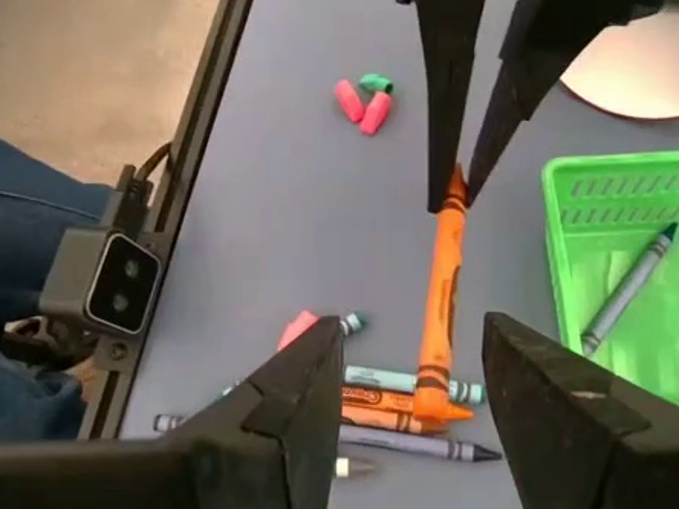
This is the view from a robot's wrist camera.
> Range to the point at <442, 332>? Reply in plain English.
Roughly 13.4 centimeters from the viewpoint.
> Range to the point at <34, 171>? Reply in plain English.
Roughly 59.5 centimeters from the viewpoint.
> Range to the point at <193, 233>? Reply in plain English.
Roughly 29.2 centimeters from the viewpoint.
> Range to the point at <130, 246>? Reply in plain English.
Roughly 24.8 centimeters from the viewpoint.
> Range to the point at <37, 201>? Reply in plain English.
Roughly 55.5 centimeters from the viewpoint.
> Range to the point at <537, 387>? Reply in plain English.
Roughly 7.6 centimeters from the viewpoint.
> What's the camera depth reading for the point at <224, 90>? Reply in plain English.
Its depth is about 33.1 centimeters.
